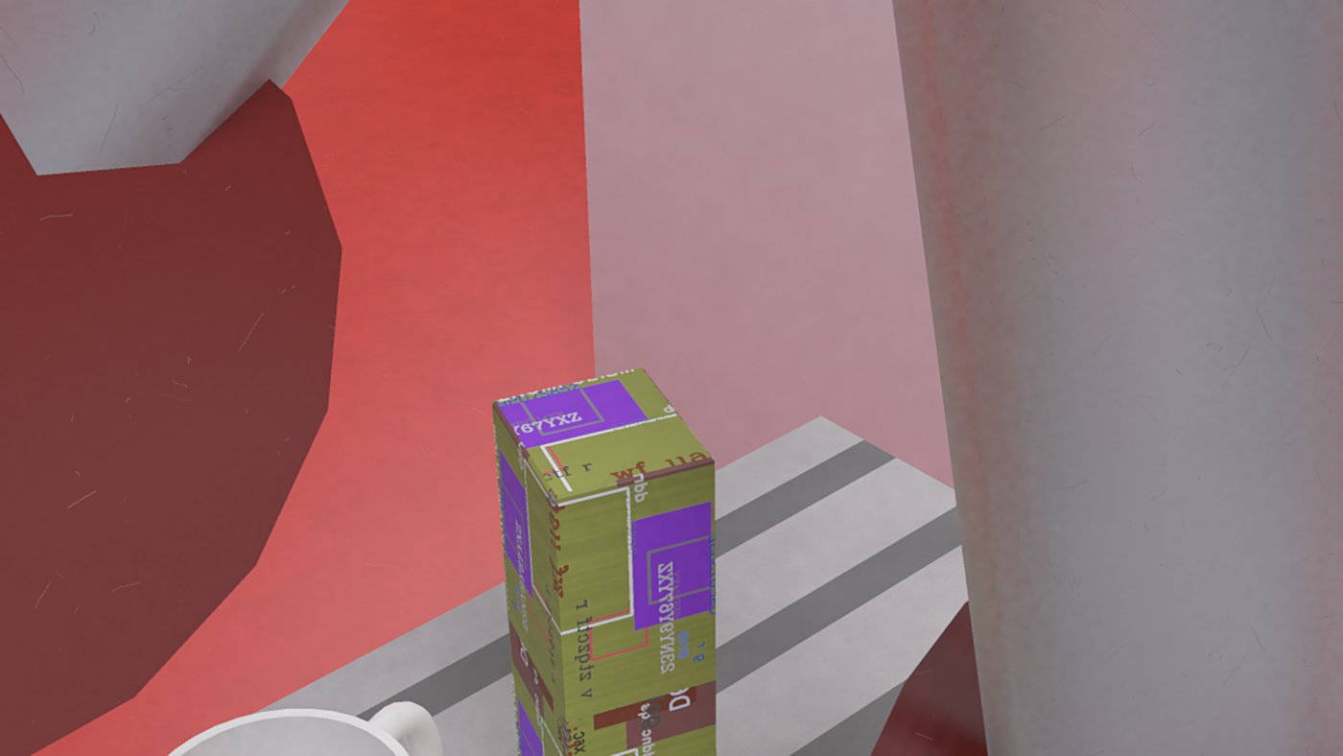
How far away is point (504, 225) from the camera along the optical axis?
2781mm

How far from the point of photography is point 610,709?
49.9cm

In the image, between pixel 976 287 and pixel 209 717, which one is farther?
pixel 209 717

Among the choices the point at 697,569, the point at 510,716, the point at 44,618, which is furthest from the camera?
the point at 510,716

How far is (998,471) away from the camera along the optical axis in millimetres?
317

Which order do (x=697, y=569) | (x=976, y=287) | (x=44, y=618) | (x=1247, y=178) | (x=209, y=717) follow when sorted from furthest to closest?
(x=209, y=717)
(x=697, y=569)
(x=976, y=287)
(x=1247, y=178)
(x=44, y=618)

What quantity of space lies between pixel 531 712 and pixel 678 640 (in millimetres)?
57

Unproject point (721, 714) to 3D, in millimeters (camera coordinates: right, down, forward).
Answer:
(17, 115, 675)

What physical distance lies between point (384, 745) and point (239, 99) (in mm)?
339

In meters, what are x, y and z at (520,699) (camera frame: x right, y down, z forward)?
(-0.041, 0.088, 0.539)

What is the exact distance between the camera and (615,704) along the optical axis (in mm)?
498

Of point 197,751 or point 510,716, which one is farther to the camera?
point 510,716

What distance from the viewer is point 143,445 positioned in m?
0.234

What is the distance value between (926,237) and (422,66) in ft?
9.987

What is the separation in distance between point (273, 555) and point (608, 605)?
1.705 m

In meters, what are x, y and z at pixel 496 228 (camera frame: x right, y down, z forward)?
(-0.246, -0.209, 2.774)

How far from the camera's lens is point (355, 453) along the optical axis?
2.296 m

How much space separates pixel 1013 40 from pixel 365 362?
7.405 feet

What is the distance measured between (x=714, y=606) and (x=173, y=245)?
286mm

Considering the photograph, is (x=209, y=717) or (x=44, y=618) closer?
(x=44, y=618)

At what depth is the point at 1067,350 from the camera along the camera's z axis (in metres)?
0.286

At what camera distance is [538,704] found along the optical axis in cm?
52.0

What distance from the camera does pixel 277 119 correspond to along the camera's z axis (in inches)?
9.13
